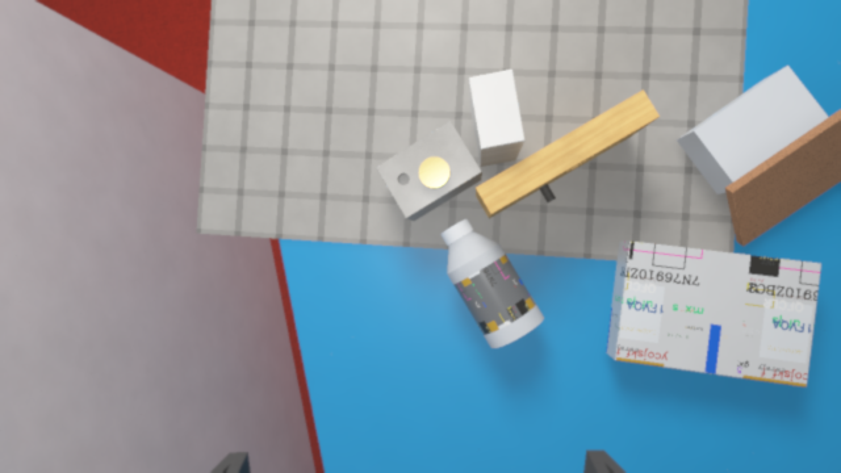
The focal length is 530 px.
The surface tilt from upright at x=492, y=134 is 90 deg.
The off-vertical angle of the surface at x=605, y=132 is 90 deg.
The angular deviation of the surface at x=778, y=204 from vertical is 48 deg.
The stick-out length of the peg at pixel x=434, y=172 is 0.8 cm.
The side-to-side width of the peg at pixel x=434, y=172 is 2.8 cm.
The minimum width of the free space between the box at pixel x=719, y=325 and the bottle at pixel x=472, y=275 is 6.8 cm.
